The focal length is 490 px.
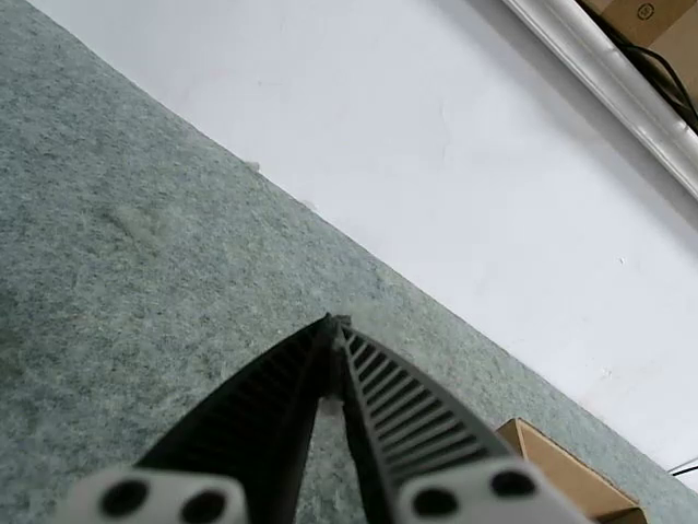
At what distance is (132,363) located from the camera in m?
0.234

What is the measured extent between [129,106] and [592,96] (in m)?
0.370

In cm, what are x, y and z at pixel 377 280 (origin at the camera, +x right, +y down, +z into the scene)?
(2.7, 1.7, 46.0)

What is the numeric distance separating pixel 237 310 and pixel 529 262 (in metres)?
0.309

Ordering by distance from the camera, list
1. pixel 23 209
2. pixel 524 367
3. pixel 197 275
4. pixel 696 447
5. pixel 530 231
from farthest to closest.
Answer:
1. pixel 696 447
2. pixel 524 367
3. pixel 530 231
4. pixel 197 275
5. pixel 23 209

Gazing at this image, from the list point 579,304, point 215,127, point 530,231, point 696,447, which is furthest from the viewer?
point 696,447

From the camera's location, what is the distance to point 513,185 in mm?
448

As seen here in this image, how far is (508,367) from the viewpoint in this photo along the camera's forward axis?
52.6 centimetres

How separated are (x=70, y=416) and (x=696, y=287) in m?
0.546

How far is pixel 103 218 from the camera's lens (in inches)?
11.27

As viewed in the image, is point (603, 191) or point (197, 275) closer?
point (197, 275)

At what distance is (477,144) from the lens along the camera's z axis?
1.412ft

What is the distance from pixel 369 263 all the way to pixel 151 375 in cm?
27.0

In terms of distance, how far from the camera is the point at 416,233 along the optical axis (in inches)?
18.87

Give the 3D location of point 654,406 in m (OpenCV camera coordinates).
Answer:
(0.361, 0.170, 0.582)

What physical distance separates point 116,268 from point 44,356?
69 millimetres

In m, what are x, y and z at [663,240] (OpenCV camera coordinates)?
(0.298, -0.021, 0.468)

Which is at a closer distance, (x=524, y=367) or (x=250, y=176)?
(x=250, y=176)

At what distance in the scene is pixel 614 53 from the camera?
353 millimetres

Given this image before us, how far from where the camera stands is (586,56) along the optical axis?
1.204 feet

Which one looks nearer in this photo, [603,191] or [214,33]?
[214,33]

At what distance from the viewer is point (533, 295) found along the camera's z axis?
510 millimetres

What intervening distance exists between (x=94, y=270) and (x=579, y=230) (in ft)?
1.348
